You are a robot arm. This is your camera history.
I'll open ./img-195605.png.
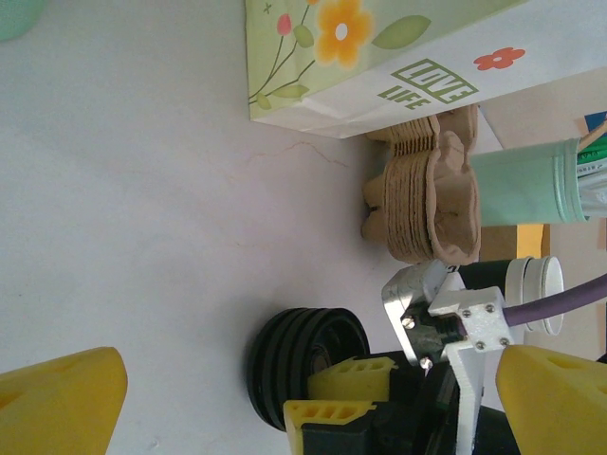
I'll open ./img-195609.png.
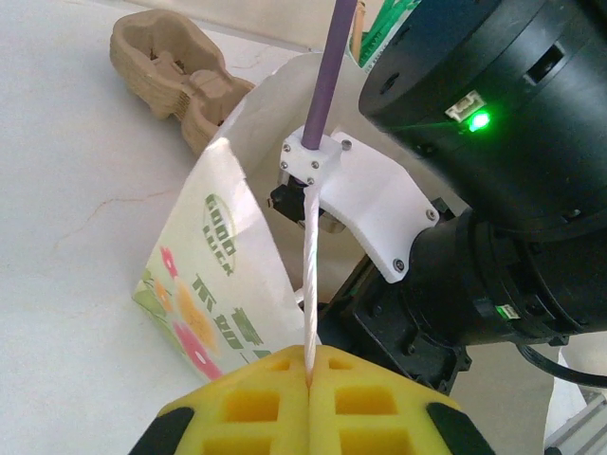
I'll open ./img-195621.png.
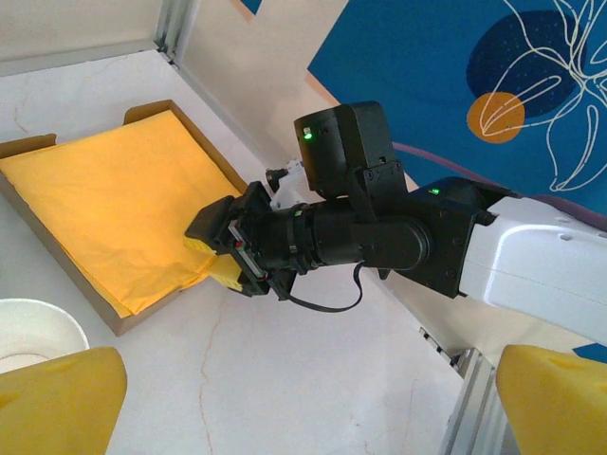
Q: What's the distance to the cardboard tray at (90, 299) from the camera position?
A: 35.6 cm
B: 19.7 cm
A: A
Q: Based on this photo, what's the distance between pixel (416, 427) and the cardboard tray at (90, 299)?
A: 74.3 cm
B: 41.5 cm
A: B
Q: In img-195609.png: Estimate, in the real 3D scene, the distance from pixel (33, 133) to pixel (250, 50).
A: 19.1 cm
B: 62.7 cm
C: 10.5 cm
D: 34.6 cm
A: D
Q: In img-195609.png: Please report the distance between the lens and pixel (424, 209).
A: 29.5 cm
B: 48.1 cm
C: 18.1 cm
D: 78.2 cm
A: C
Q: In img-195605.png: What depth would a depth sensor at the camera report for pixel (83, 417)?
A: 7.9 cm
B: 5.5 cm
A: A
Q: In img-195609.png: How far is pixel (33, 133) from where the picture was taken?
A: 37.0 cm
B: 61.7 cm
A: A
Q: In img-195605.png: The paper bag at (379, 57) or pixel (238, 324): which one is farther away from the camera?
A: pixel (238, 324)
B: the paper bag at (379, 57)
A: A
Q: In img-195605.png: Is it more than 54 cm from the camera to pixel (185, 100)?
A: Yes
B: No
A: B
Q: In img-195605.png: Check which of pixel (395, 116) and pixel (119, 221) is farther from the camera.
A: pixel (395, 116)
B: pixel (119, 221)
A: A
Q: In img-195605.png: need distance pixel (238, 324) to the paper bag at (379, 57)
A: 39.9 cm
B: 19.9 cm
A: B
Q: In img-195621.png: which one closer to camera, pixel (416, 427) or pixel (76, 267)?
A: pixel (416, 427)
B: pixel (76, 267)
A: B
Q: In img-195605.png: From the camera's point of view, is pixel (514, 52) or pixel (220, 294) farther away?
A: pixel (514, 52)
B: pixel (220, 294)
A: B
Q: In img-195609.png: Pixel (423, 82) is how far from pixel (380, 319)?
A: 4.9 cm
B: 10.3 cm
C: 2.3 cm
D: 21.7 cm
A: B
